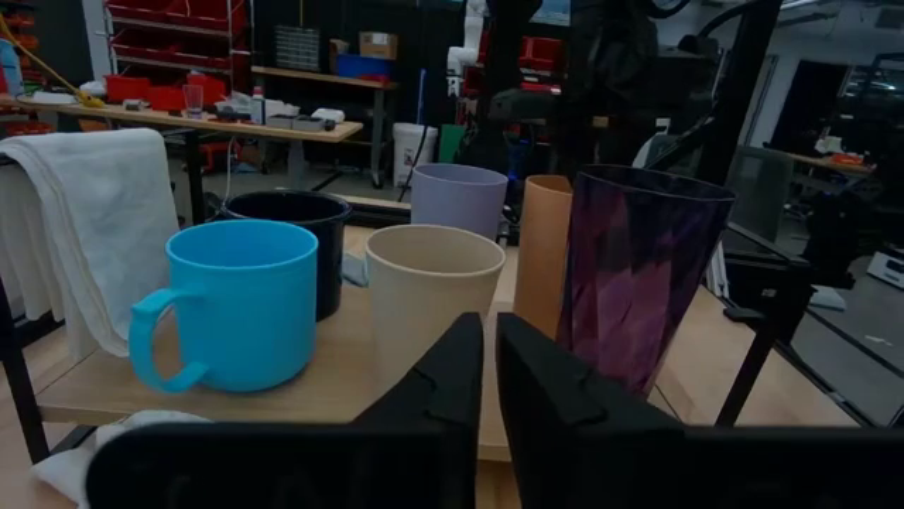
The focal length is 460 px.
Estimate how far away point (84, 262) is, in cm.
25.8
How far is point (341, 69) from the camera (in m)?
4.879
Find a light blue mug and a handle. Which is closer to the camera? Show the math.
Light blue mug: at (240, 294), depth ≈ 25.4 cm
Handle: at (149, 308), depth ≈ 22.8 cm
Compare the depths: 22.8 < 25.4
Answer: handle
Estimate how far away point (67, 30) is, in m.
4.297
